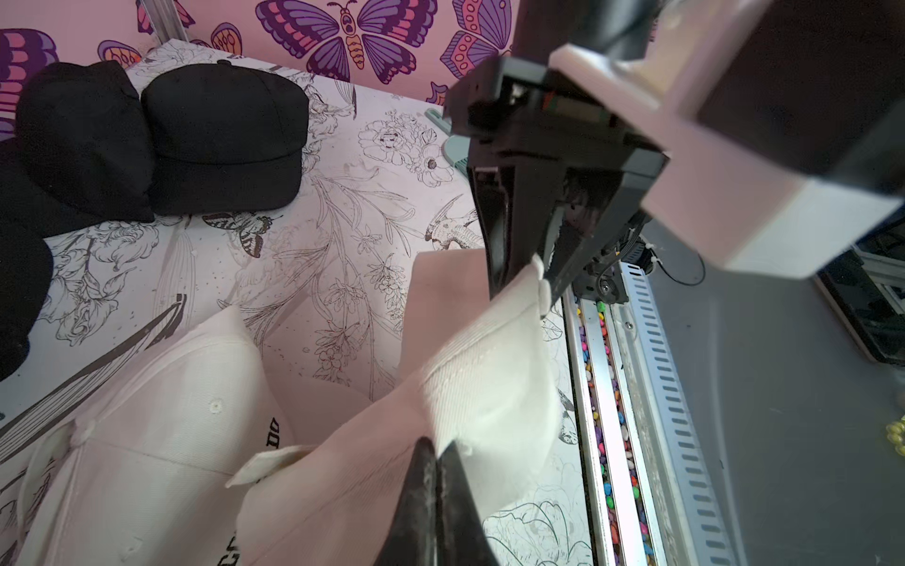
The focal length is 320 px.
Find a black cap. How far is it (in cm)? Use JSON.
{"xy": [227, 116], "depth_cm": 38.8}
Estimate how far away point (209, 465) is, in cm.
18.0
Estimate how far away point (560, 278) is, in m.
0.158
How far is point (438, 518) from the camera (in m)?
0.067
